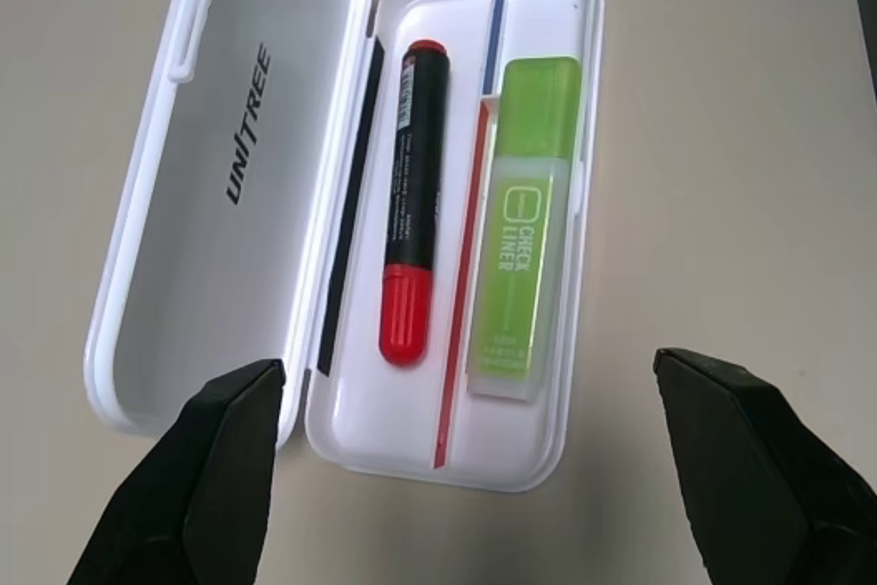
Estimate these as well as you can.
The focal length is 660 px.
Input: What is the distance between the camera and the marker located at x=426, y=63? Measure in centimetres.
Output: 24.7 centimetres
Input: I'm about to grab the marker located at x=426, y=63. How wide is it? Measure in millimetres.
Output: 17 millimetres
